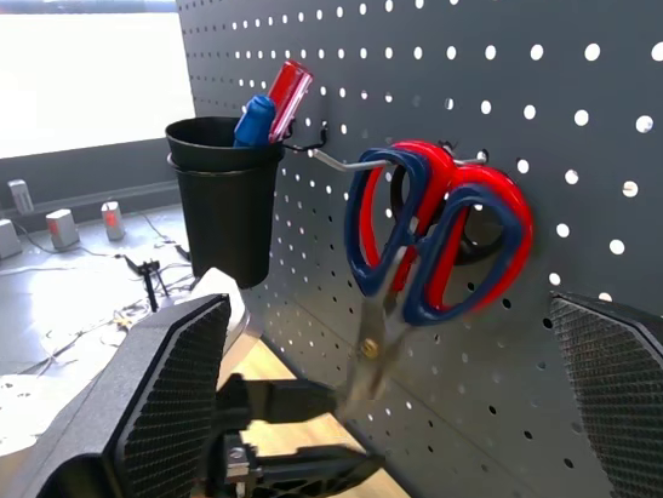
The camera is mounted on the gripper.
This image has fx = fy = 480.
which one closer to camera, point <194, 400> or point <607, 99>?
point <194, 400>
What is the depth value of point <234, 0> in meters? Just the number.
0.418
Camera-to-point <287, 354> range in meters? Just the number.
0.534
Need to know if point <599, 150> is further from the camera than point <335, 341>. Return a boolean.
False
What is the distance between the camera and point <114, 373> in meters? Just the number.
0.070
